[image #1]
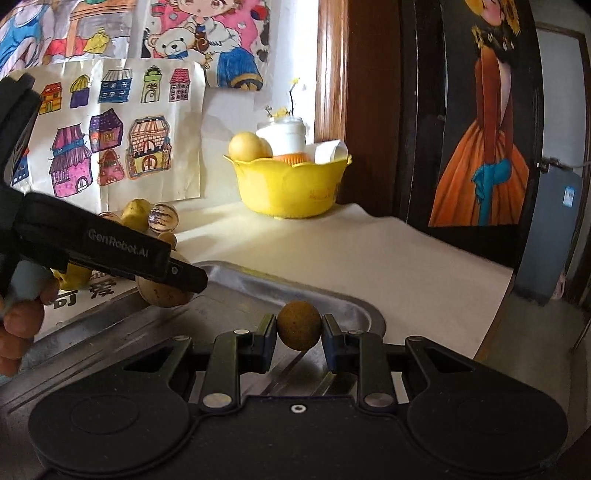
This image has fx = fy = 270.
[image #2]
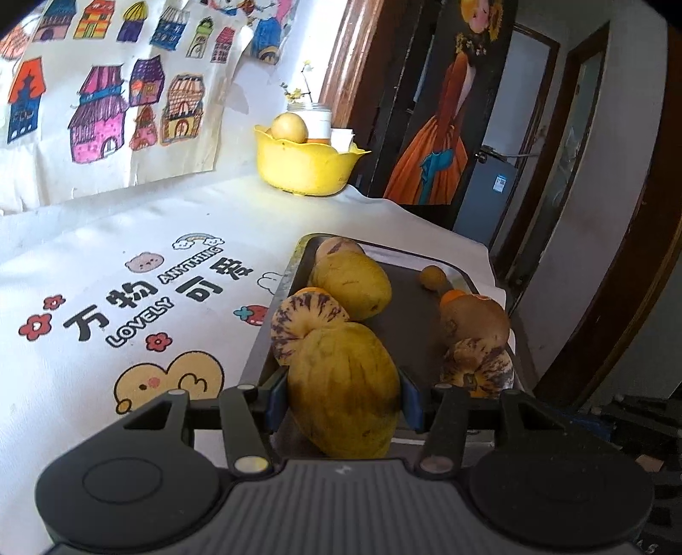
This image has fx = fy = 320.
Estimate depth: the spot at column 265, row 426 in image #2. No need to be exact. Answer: Its depth is about 9 cm.
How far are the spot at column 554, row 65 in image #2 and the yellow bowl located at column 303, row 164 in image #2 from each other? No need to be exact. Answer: The distance is about 248 cm.
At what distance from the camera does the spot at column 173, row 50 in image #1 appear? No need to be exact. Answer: About 34 cm from the camera.
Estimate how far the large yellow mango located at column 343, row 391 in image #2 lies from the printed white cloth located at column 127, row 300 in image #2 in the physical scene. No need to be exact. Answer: About 19 cm, straight-line.
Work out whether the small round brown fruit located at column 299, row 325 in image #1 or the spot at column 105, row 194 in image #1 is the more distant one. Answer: The spot at column 105, row 194 in image #1 lies farther out.
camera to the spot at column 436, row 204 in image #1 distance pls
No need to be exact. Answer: Close to 71 cm.
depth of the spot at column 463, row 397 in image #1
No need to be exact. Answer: Around 5 cm.
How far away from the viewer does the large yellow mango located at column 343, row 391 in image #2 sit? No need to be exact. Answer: 11 cm or so.
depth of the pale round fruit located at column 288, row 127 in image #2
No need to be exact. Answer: It's roughly 42 cm from the lens.
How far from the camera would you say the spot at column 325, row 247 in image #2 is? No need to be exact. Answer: I'd estimate 30 cm.
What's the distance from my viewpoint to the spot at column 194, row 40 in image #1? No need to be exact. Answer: Maybe 36 cm.
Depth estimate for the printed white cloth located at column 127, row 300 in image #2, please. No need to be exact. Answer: I'd say 20 cm.
